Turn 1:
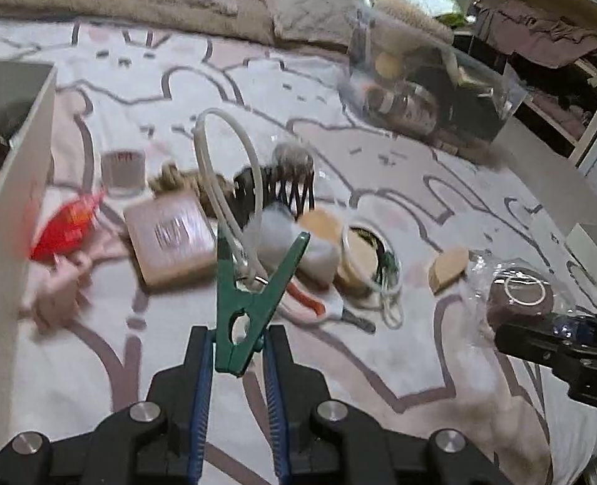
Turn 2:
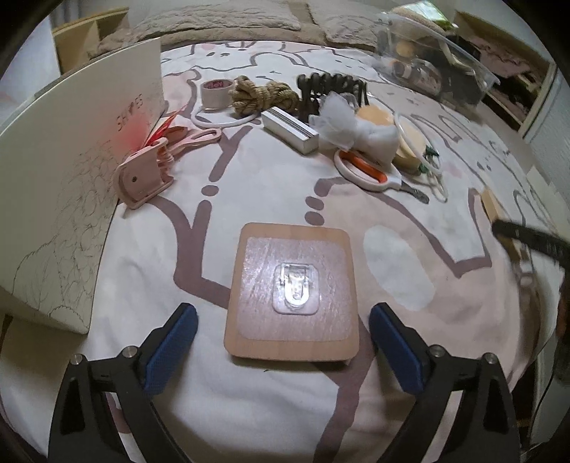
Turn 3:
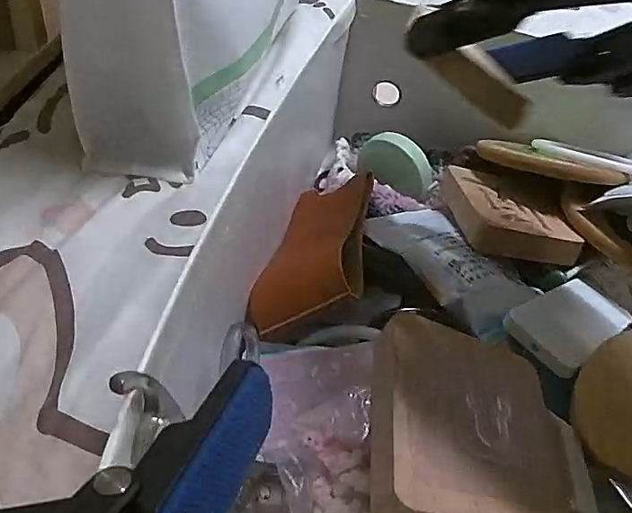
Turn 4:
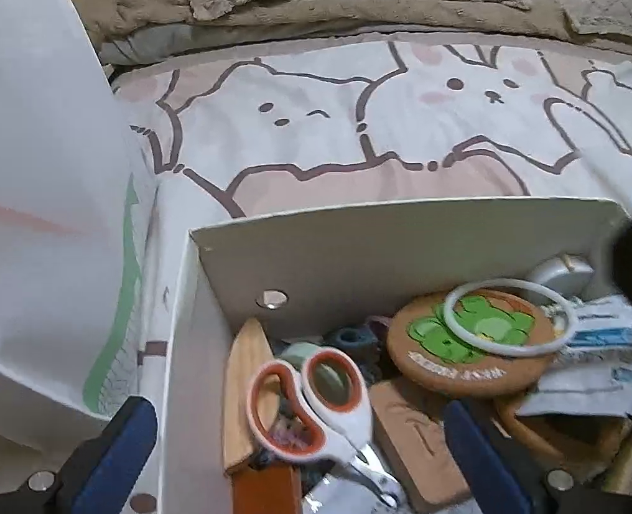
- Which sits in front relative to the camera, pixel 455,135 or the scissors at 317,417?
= scissors at 317,417
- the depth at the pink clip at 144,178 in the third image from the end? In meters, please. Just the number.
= 0.140
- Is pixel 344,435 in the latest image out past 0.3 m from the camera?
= Nope
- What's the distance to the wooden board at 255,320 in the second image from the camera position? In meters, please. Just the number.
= 0.091
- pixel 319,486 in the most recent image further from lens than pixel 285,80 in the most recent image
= Nope
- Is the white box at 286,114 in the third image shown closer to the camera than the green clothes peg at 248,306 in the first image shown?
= Nope
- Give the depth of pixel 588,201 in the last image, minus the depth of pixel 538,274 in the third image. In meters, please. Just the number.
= -0.080
